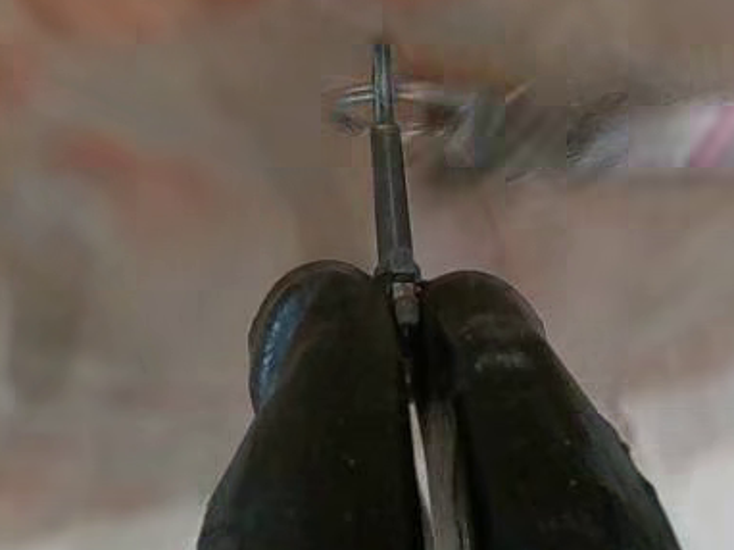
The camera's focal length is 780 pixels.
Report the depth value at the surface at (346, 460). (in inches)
approx. 2.4 in
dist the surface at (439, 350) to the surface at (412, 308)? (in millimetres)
approx. 13 mm
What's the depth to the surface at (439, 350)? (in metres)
approx. 0.079 m
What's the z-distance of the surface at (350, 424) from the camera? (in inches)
approx. 2.5 in
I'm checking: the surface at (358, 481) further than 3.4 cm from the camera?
yes
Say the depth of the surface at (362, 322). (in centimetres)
approx. 8.0 cm
